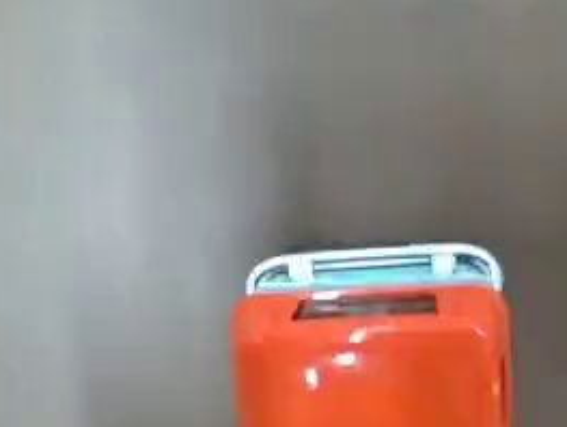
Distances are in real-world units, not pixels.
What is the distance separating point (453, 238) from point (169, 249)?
58mm

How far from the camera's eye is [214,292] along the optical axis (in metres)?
0.176

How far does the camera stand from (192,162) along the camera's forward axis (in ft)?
0.577

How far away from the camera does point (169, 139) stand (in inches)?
6.92

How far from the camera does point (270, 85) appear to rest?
17.4cm

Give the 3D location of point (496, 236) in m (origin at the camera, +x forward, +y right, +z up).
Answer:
(0.171, 0.044, -0.004)

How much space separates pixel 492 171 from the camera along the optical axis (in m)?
0.173

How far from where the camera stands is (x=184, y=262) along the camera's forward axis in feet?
0.580

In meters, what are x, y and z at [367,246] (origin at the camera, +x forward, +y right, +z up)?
(0.173, 0.017, -0.007)

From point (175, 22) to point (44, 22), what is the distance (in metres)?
0.025

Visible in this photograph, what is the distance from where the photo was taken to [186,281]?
177 millimetres

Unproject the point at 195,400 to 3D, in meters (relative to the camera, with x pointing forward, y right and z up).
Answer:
(0.178, -0.018, -0.039)

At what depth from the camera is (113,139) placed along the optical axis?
17.6 centimetres

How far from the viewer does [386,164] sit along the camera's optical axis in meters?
0.174

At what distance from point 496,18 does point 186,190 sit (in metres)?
0.072

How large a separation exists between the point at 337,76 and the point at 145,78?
0.123 feet
